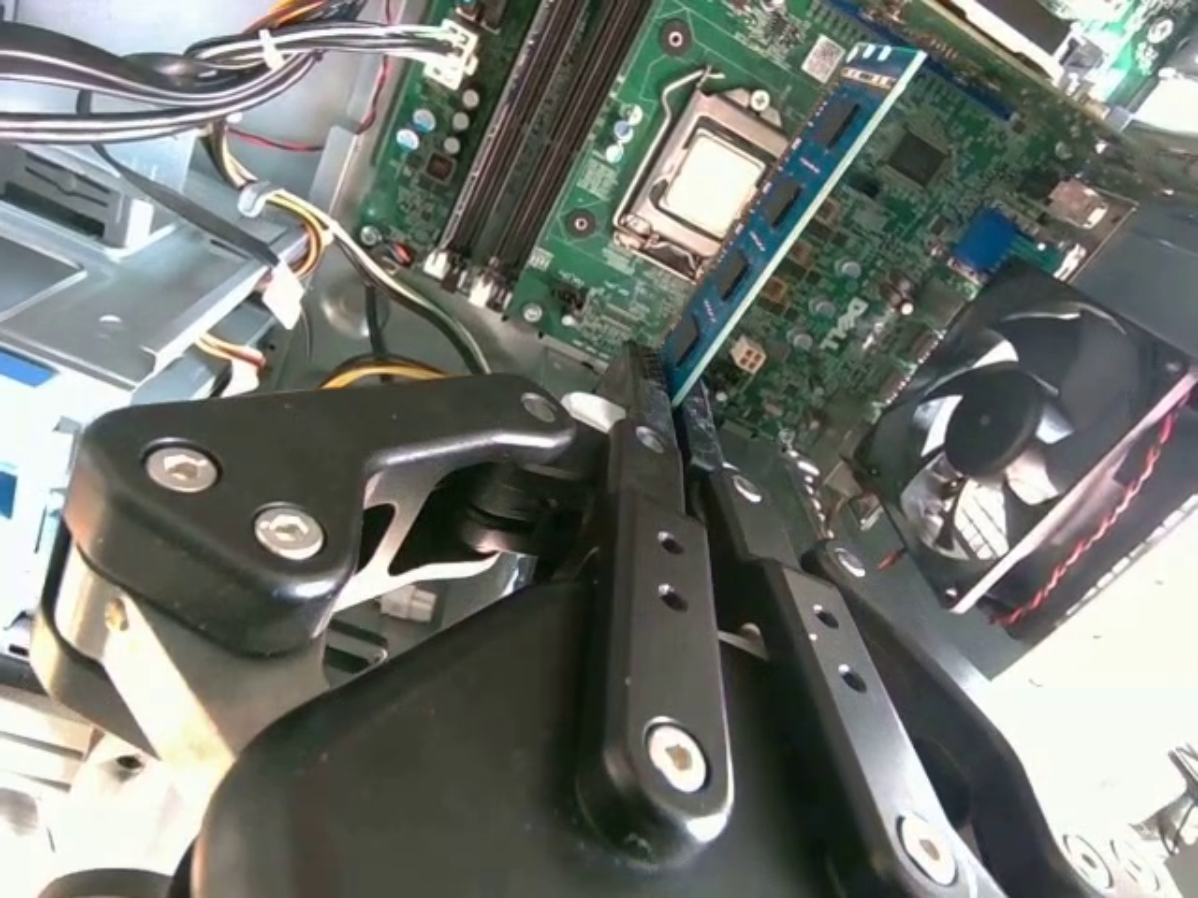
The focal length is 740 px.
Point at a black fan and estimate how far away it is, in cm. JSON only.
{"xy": [1019, 449], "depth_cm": 22.0}
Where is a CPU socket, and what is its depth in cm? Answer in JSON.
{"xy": [704, 178], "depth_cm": 28.3}
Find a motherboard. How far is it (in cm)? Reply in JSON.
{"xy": [899, 279], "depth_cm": 30.9}
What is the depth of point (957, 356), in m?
0.265
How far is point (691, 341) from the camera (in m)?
0.155
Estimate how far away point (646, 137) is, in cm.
28.0
